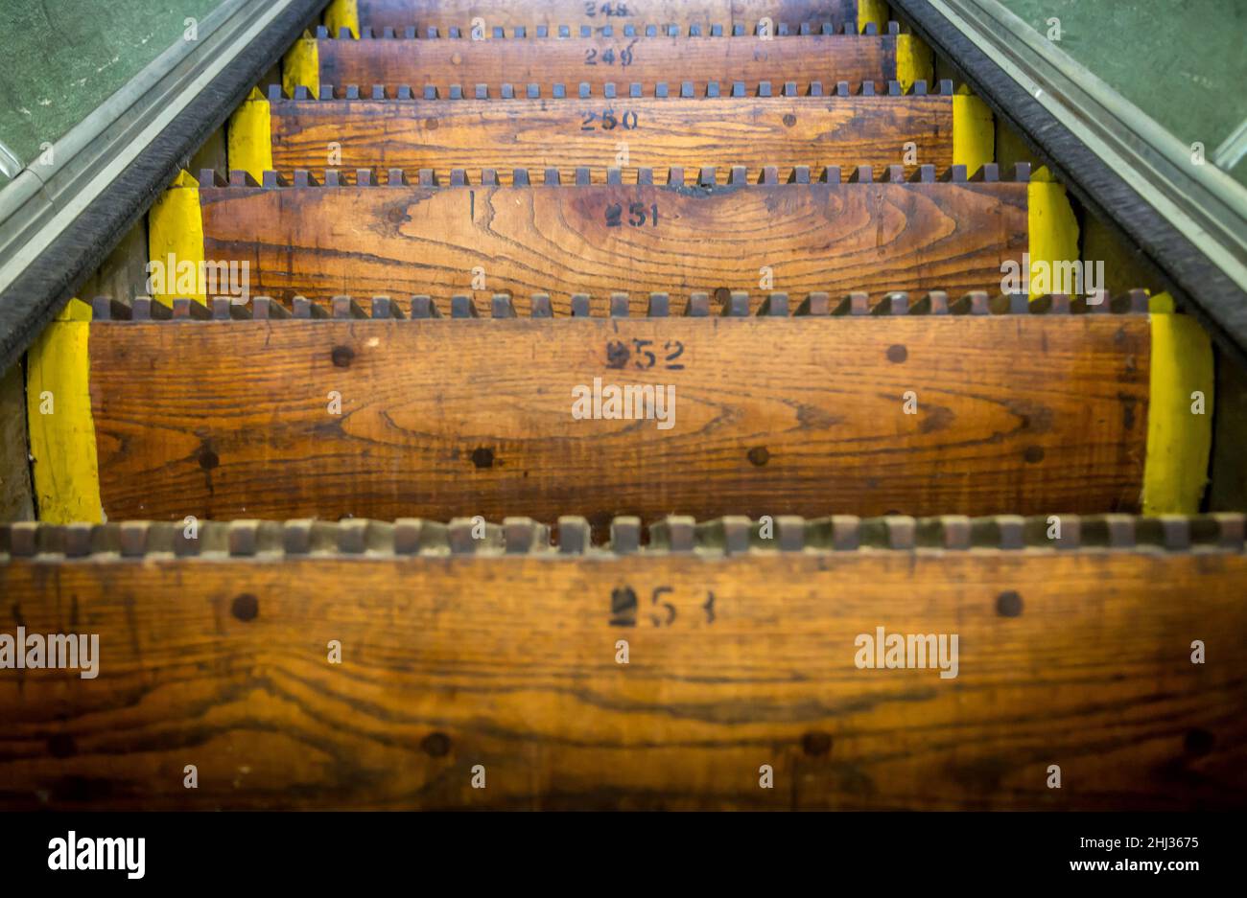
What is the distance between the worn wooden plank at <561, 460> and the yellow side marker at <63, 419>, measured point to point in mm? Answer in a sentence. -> From the worn wooden plank at <561, 460> to the yellow side marker at <63, 419> it is 428 mm.
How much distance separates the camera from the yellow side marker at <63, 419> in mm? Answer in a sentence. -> The yellow side marker at <63, 419> lies at roughly 1053 mm from the camera.
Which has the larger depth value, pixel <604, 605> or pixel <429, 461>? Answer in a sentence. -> Comparing pixel <429, 461> and pixel <604, 605>, the more distant object is pixel <429, 461>.
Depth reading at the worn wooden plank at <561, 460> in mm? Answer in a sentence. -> The camera sees the worn wooden plank at <561, 460> at a depth of 1036 mm.
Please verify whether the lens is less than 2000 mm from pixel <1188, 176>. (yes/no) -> yes
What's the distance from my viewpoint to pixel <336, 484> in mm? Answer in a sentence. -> The range from the camera to pixel <336, 484> is 1035 mm.
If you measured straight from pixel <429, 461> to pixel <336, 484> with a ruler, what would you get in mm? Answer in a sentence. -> The estimated distance from pixel <336, 484> to pixel <429, 461> is 81 mm.
